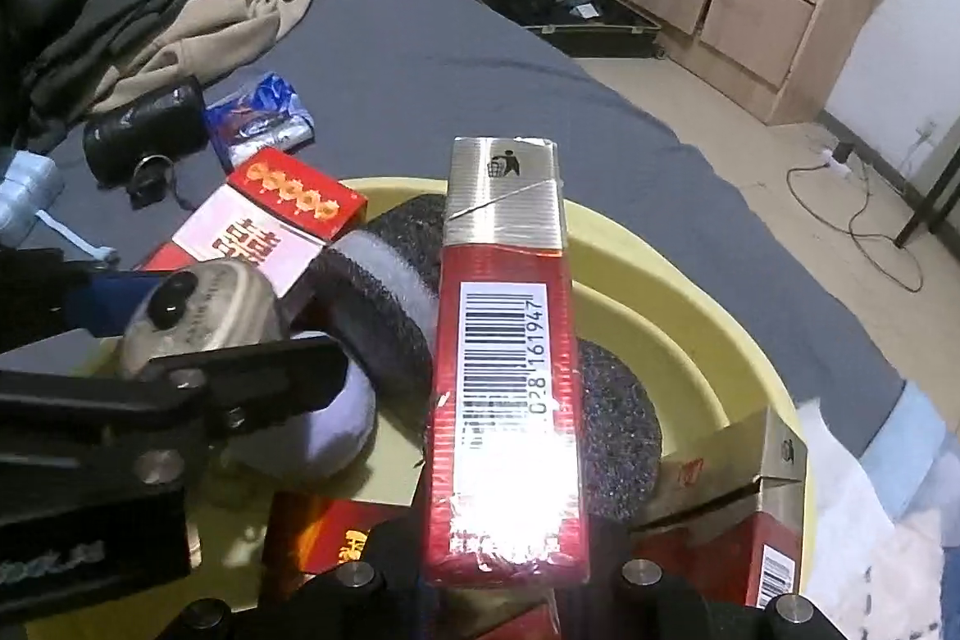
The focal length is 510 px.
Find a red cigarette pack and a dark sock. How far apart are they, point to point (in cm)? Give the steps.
Red cigarette pack: pixel (504, 362), depth ~ 8.5 cm
Dark sock: pixel (617, 419), depth ~ 14.0 cm
Difference in the image plane ~ 3.9 cm
Depth difference = 14.0 - 8.5 = 5.5 cm
Distance = sqrt(difference in the image plane**2 + depth difference**2) = sqrt(3.9**2 + 5.5**2) = 6.7 cm
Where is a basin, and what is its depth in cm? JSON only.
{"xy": [733, 347], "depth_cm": 16.5}
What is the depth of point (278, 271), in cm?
15.6
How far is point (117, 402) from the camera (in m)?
0.061
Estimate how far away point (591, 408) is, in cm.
14.1
